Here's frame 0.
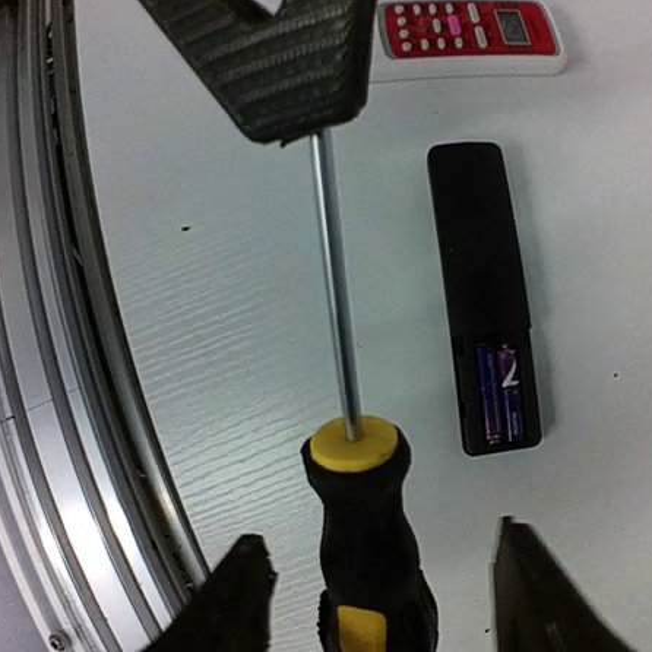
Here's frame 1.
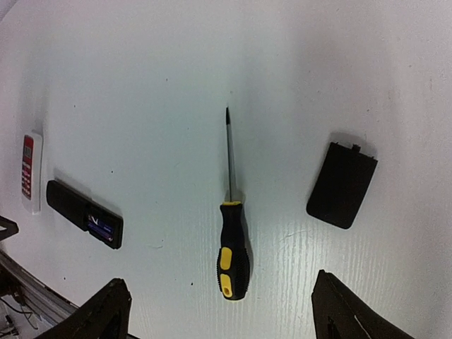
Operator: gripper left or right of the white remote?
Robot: right
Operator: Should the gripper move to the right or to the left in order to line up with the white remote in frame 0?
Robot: right
